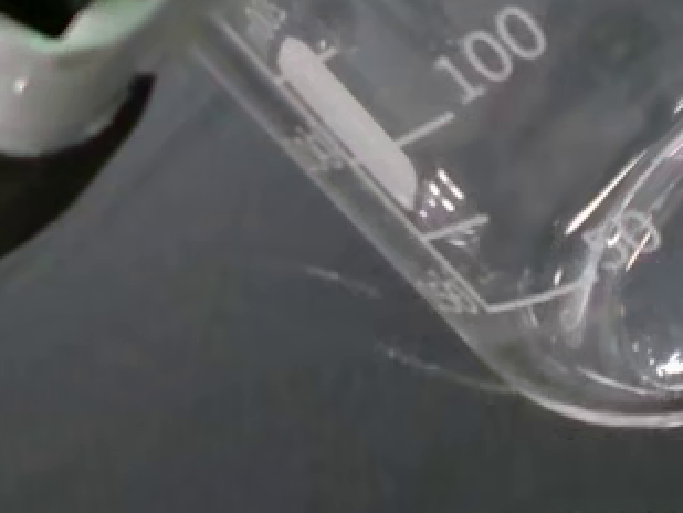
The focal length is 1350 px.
[INFO] the surface at (87,425) distance from the surface at (292,332) (cm): 5.9
[INFO] the surface at (352,321) distance from the surface at (673,469) (cm): 10.9
[INFO] the surface at (122,421) distance from the surface at (416,480) (cm): 10.5
[INFO] viewer distance to the surface at (385,370) (cm): 28.7
[INFO] camera-to-surface at (673,469) distance (cm): 21.7
[INFO] the surface at (122,421) z distance from camera (cm): 32.9
